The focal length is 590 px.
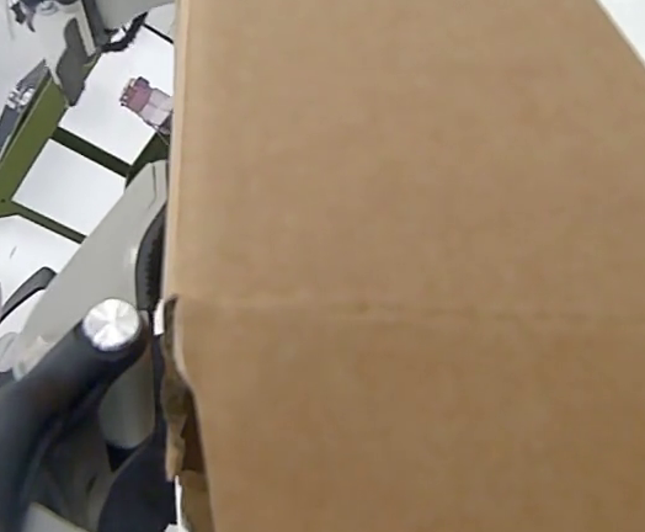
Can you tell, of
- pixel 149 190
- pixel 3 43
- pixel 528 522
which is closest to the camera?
pixel 528 522

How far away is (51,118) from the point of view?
38.23 inches

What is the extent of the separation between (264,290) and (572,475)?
38 millimetres

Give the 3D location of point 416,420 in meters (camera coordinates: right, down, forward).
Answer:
(0.009, 0.016, 0.070)

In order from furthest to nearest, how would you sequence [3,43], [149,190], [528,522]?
[3,43], [149,190], [528,522]

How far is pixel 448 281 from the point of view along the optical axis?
0.255 ft

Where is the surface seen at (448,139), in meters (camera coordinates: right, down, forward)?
(0.018, -0.019, 0.092)

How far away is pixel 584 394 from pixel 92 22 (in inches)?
9.46

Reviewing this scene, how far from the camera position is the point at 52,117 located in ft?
3.184

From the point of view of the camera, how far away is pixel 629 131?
9.7cm

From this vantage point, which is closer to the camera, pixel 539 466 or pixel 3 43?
pixel 539 466

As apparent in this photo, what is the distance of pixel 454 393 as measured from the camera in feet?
0.237

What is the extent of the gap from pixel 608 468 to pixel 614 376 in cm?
1.0

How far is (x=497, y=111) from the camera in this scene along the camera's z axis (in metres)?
0.097

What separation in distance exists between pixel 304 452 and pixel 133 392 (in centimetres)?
2.6

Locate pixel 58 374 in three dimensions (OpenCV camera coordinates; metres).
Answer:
(-0.035, 0.015, 0.075)

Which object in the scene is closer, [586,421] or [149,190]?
[586,421]

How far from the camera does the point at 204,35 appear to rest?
9.4 centimetres

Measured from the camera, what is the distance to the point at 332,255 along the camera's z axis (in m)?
0.076

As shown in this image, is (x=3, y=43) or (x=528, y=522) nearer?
(x=528, y=522)

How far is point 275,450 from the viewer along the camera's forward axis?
6.6cm

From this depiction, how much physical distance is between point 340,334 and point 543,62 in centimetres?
6.6
